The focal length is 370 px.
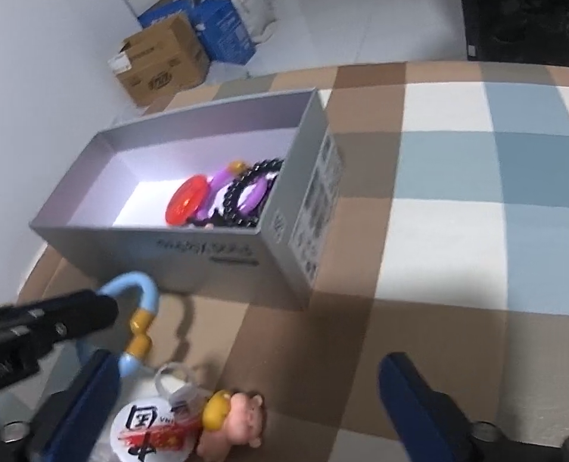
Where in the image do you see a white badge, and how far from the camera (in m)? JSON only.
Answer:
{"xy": [146, 430], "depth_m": 0.144}

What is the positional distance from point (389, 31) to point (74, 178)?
52.17 inches

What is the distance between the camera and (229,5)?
47.90 inches

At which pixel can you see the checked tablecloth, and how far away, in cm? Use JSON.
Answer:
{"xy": [479, 198], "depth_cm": 18.0}

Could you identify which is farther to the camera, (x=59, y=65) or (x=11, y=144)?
(x=59, y=65)

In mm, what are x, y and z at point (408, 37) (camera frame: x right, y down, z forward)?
(456, -695, 1140)

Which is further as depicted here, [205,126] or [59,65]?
[59,65]

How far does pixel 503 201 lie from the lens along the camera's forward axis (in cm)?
17.3

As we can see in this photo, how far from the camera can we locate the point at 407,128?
0.763 feet

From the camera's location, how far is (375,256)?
0.181 m

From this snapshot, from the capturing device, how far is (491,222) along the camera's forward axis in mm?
169

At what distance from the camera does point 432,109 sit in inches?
9.32

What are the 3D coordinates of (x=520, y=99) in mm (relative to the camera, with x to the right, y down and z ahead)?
(172, -97, 214)

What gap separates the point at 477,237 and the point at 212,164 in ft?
0.578

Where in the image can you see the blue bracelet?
[134,286]

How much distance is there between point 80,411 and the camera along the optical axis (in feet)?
0.227

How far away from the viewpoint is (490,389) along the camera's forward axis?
0.399 feet

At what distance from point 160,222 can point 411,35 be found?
1268 millimetres

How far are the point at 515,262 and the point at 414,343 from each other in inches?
2.53

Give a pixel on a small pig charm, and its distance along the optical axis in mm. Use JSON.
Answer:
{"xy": [236, 427], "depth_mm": 129}

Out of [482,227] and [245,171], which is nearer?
[482,227]
